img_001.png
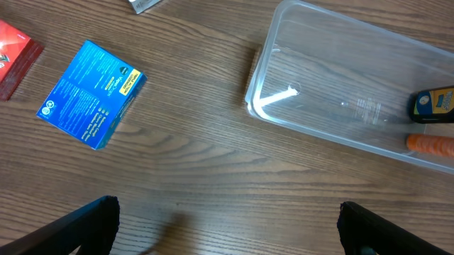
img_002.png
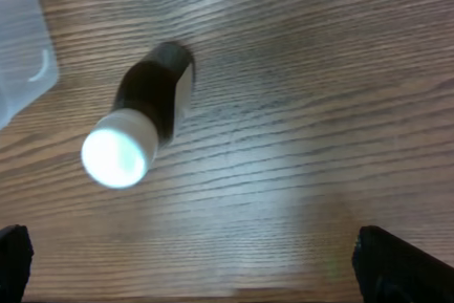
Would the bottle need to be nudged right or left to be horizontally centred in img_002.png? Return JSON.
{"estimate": "right"}

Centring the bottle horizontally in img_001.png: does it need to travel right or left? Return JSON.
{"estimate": "left"}

